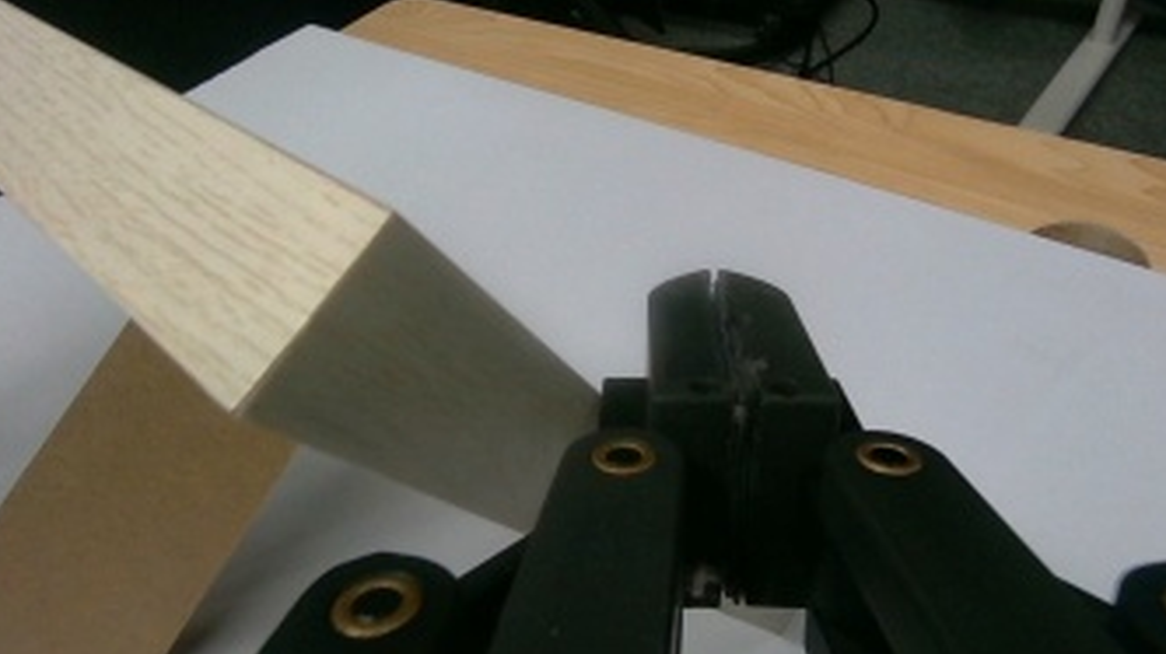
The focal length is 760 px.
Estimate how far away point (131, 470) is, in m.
0.176
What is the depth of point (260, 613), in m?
0.246
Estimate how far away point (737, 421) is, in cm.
7.8
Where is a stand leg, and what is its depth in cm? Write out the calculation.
Position in the image: (89, 550)
Edge pixels: (10, 489), (191, 615)
Span in pixels = √((191 - 10)² + (615 - 489)²) = 221 px
Physical span ≈ 5.4 cm
Depth = focal length · physical span / span in pixels = 760 · 5.4 / 221 = 18.6 cm
